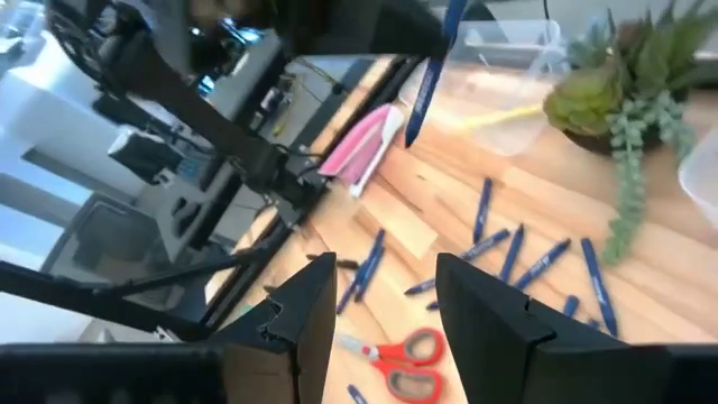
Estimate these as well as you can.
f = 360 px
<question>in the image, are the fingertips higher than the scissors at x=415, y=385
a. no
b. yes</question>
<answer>b</answer>
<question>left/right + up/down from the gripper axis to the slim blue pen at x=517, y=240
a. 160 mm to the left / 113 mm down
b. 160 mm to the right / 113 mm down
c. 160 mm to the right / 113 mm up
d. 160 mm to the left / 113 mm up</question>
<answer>b</answer>
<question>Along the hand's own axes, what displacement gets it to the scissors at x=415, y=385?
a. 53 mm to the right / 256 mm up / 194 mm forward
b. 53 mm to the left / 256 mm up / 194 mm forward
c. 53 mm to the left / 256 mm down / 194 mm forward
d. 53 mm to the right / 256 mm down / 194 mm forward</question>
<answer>d</answer>
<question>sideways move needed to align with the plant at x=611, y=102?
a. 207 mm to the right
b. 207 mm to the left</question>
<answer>a</answer>
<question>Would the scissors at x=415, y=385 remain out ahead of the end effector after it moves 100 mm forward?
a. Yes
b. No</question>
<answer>a</answer>
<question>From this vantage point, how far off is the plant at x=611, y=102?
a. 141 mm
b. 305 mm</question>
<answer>b</answer>
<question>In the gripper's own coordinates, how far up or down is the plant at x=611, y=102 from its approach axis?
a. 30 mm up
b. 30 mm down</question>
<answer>a</answer>
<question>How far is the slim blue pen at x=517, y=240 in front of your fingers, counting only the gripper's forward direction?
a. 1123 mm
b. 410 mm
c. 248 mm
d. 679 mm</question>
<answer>c</answer>
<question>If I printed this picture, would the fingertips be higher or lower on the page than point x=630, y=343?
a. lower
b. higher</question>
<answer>b</answer>
